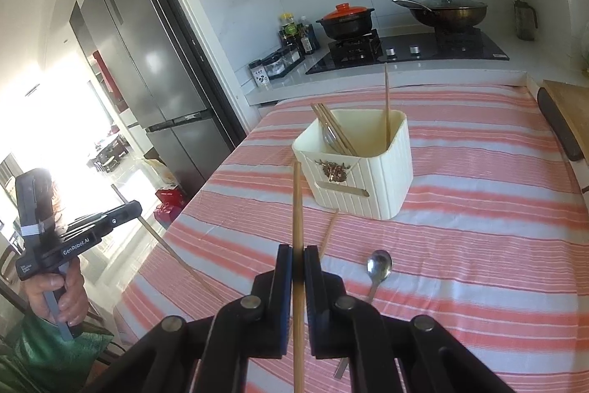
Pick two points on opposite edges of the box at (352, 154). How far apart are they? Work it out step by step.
Physical span ≈ 18.0 cm
Edge pixels: (352, 109), (352, 214)
Span in pixels = 214 - 109 = 105 px
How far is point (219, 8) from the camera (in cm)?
82.7
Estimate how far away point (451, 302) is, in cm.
24.5
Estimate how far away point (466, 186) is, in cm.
35.6
